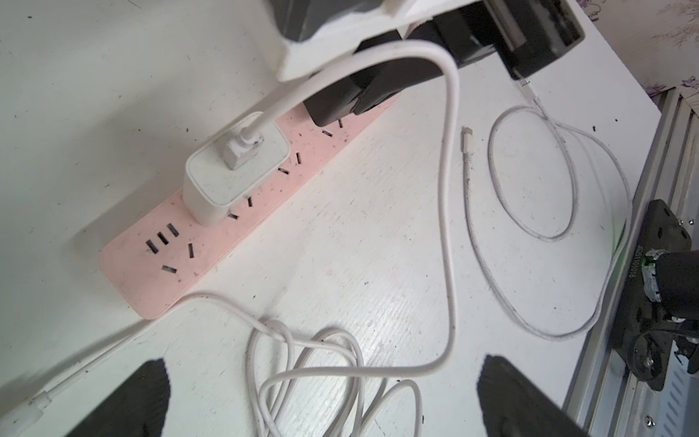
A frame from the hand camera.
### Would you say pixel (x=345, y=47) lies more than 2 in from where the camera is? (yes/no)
Yes

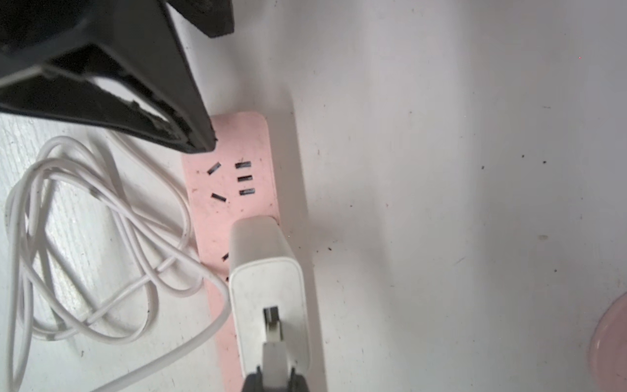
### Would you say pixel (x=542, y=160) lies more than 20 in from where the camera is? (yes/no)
No

